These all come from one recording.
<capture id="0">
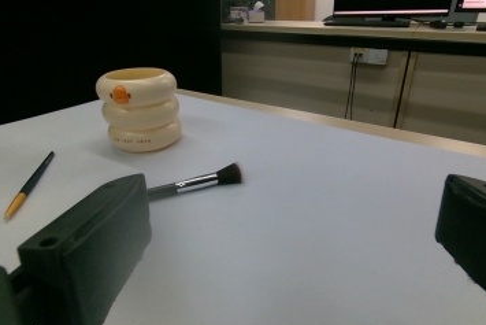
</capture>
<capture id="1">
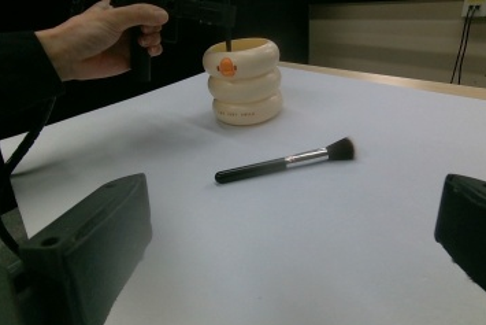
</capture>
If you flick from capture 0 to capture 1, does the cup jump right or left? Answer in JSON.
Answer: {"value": "right"}
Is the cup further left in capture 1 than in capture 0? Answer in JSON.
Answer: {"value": "no"}
